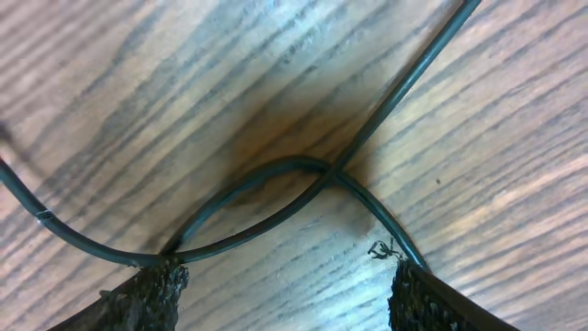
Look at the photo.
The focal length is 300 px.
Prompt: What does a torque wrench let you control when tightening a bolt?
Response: How much turning force is applied

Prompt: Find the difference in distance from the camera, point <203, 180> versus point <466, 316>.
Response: Roughly 49 millimeters farther from the camera.

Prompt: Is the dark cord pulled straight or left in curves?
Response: Left in loose curves

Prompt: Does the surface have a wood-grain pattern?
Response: Yes, it has a streaky wood-grain pattern.

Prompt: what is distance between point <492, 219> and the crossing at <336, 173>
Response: Estimated: 64 millimeters.

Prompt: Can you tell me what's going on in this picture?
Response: A thin dark cord or cable lies in loose curves on a surface with a streaky wood-grain look, crossing over itself. Two dark gripper tips poke in from the bottom edge, and there is a small dark squiggly mark on the surface near the right one.

